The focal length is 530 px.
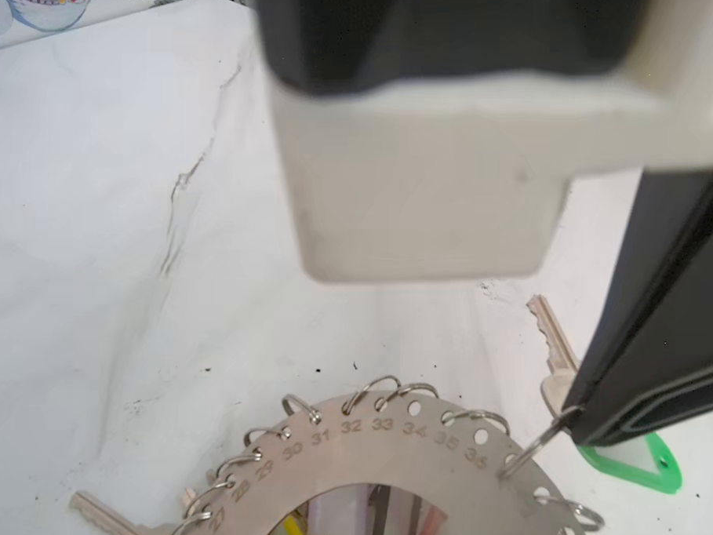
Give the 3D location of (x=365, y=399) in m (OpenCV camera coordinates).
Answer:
(0.004, 0.041, 0.172)

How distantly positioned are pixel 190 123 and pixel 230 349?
218 mm

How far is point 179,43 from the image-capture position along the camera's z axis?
53.5 cm

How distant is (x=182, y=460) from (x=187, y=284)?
10.2 centimetres

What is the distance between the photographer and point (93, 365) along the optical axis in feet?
0.853

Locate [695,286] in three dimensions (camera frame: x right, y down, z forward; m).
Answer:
(0.060, 0.003, 0.085)

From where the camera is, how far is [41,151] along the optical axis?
1.253ft

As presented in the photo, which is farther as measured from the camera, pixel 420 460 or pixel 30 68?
pixel 30 68

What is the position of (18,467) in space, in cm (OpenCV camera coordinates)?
(-12.7, 7.3, 22.1)

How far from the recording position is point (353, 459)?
0.537 ft

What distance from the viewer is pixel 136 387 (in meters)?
0.252

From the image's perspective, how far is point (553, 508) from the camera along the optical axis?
132mm

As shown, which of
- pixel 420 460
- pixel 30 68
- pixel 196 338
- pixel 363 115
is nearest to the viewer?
pixel 363 115

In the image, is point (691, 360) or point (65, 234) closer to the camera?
point (691, 360)

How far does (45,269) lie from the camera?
30.3 cm

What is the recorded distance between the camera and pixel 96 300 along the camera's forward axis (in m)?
0.290

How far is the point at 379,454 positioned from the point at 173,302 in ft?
0.554

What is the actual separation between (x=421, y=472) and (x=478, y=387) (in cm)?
12.0

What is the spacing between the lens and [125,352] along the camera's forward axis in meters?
0.266

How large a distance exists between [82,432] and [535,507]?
7.39 inches

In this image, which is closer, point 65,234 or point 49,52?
point 65,234

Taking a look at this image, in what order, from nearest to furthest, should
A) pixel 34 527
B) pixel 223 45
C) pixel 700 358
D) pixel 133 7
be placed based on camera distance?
pixel 700 358 < pixel 34 527 < pixel 223 45 < pixel 133 7
